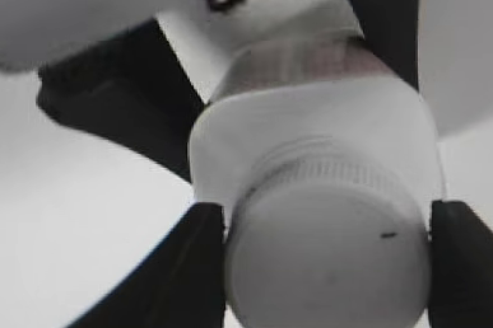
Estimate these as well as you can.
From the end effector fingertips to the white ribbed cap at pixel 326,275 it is 13 mm.
